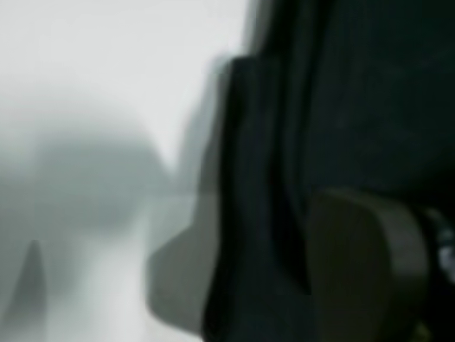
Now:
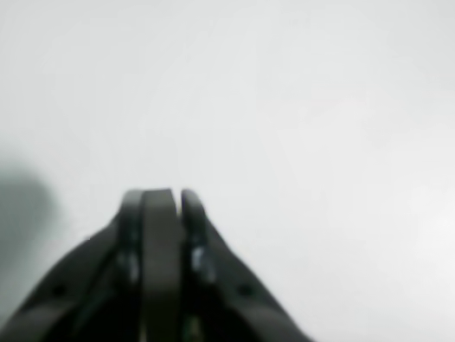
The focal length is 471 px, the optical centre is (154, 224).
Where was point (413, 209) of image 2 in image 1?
out of view
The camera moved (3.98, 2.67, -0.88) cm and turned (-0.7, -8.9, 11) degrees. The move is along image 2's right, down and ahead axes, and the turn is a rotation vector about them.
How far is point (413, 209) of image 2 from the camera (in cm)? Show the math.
Match in image 1: out of view, so can't triangulate
Estimated depth ≈ 17.3 cm
